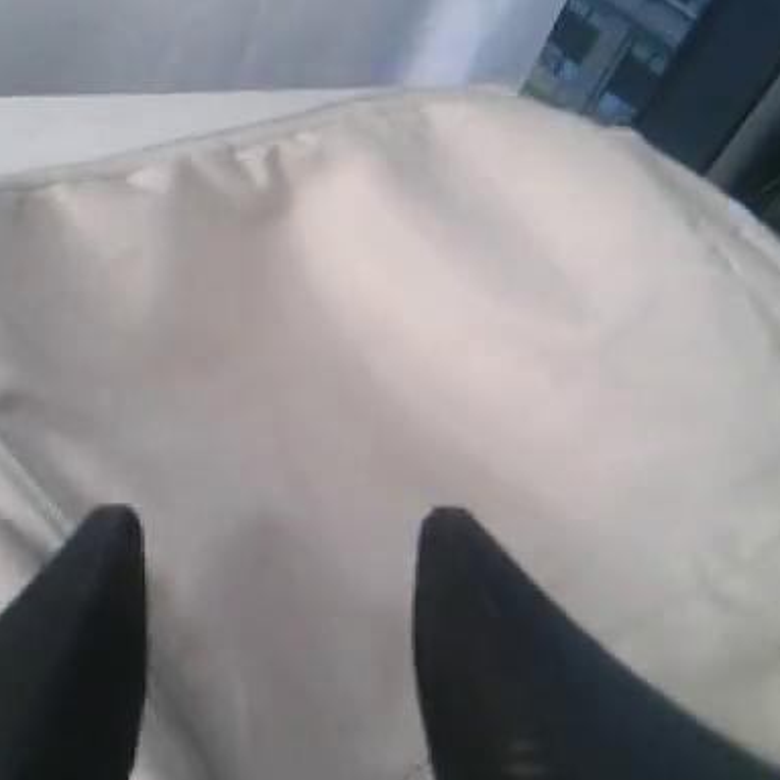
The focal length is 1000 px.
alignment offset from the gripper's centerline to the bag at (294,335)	right: 0.7cm and down: 6.2cm
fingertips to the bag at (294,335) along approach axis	23.2cm
